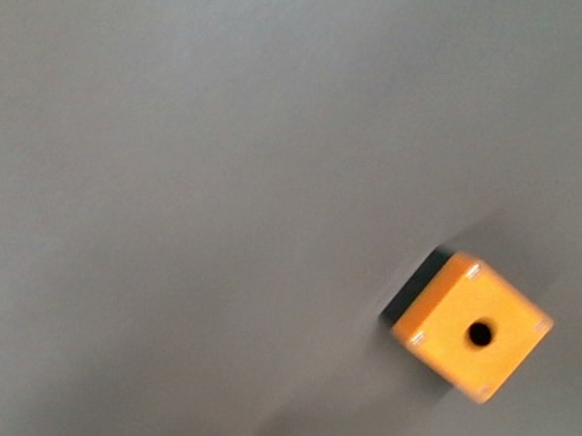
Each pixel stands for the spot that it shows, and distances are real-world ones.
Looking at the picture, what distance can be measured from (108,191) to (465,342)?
272mm

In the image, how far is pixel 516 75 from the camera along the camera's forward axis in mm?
473

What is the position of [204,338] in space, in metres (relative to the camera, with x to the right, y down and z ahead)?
(-0.066, 0.092, 0.458)

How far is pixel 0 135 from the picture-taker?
41.3 centimetres

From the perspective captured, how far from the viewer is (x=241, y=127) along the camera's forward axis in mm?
442

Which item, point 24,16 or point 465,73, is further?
point 465,73

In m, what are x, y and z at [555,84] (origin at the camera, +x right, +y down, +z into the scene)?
(0.195, -0.098, 0.479)

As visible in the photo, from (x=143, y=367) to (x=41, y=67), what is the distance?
0.23m

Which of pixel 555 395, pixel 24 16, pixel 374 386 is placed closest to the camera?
pixel 24 16

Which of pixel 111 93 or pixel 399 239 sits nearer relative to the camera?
pixel 111 93

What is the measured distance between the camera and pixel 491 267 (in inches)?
19.34

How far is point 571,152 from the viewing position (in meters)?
0.49

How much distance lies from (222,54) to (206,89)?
0.03 metres

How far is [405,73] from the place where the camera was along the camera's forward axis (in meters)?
0.46

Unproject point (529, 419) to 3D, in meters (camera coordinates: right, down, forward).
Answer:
(0.200, 0.170, 0.518)

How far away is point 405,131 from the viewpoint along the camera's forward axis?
0.46 meters

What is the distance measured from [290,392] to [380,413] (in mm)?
77

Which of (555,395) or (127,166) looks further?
(555,395)

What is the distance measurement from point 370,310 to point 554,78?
0.717 ft

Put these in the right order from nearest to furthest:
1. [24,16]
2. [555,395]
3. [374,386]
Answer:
[24,16] → [374,386] → [555,395]

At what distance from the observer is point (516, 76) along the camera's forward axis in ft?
1.55

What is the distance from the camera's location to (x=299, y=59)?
0.44 meters

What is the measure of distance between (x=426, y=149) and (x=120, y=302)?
9.96 inches
